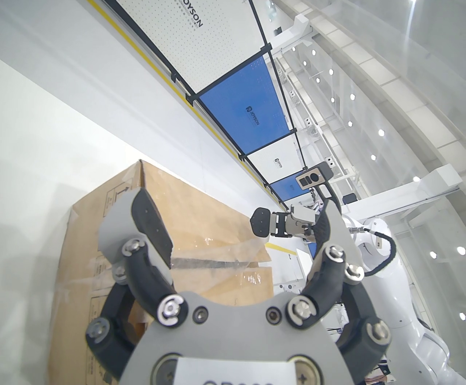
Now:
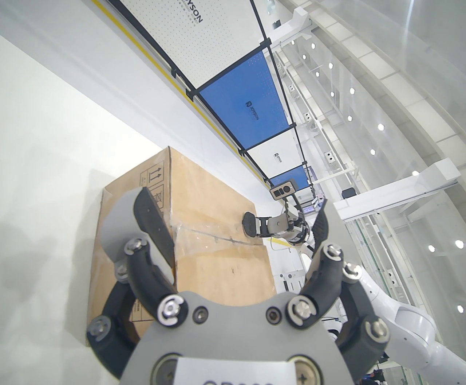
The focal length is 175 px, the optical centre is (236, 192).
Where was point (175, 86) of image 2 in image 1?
[175, 91]
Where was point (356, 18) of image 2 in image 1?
[356, 25]
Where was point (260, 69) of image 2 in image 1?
[261, 74]
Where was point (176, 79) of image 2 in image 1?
[176, 84]
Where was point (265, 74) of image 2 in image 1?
[265, 79]
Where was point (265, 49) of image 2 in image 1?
[266, 54]
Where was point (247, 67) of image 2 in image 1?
[247, 72]
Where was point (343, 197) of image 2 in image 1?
[344, 202]
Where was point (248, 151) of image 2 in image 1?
[248, 156]
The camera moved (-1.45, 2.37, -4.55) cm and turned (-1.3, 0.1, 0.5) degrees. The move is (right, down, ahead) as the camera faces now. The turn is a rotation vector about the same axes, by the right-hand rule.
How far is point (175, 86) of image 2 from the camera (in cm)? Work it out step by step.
In image 1: (175, 91)
Lens distortion: small
With the camera's turn undone = (175, 91) rotated by (1.3, -0.1, -0.5) degrees = (173, 86)
Shift in x = 173 - 175 = -2 px, too small to triangulate
Depth: about 198.1 cm
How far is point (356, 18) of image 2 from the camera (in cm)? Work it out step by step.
In image 1: (356, 25)
Lens distortion: too large to triangulate
Depth: about 436.4 cm
